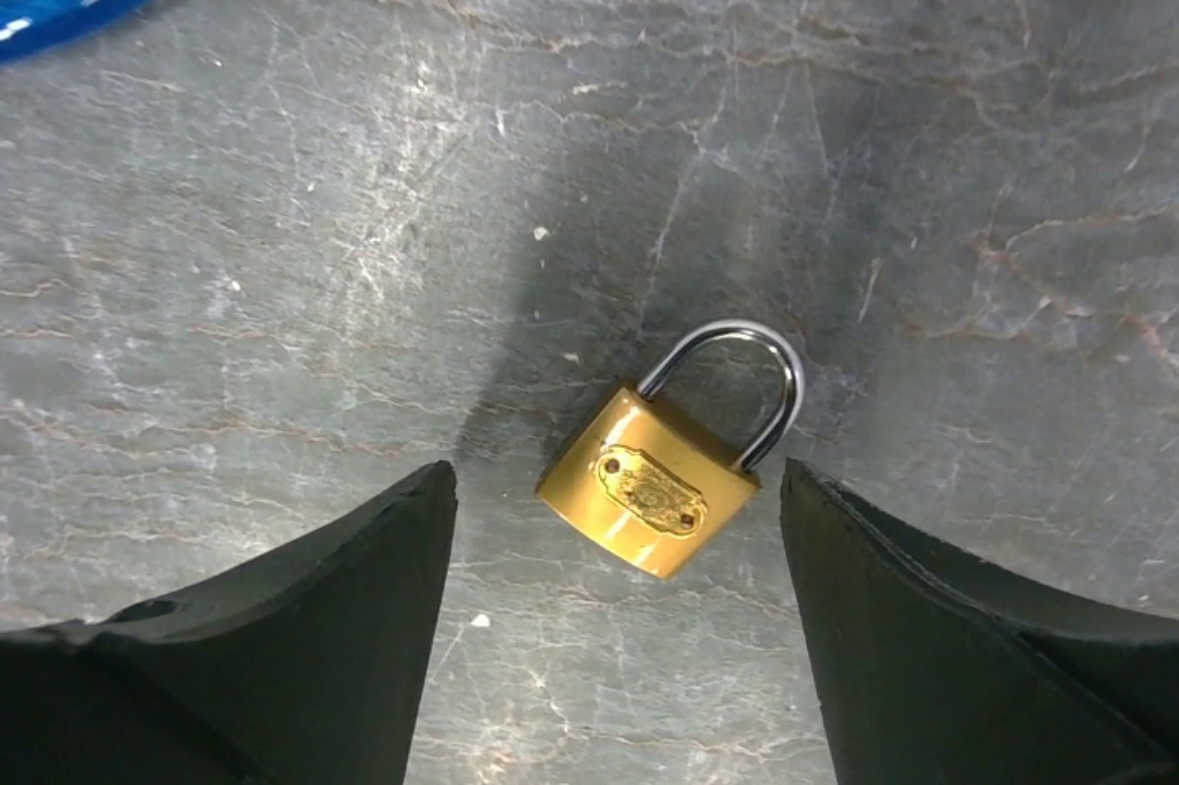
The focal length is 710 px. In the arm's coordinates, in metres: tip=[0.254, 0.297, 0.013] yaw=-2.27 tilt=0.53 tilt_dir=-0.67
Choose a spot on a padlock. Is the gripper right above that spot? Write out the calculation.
Padlock: pixel (648, 492)
Spot straight below the gripper: (617, 477)
Offset right in the picture ~ 0.007 m
Offset up in the picture ~ -0.001 m
Picture right, in the arm's axes = (cos(yaw), sin(yaw)) = (cos(-2.27), sin(-2.27)) = (-0.644, -0.765)
Picture up, in the arm's axes = (-sin(yaw), cos(yaw)) = (0.765, -0.644)
Move = offset right * picture right + offset up * picture up = 0.007 * (-0.644, -0.765) + (-0.001) * (0.765, -0.644) = (-0.005, -0.005) m
New position = tip + move = (0.254, 0.297) + (-0.005, -0.005) = (0.249, 0.292) m
Length of the move = sqrt((-0.005)**2 + (-0.005)**2) = 0.007 m
Lined up (within 0.02 m)? 0.007 < 0.02, so yes
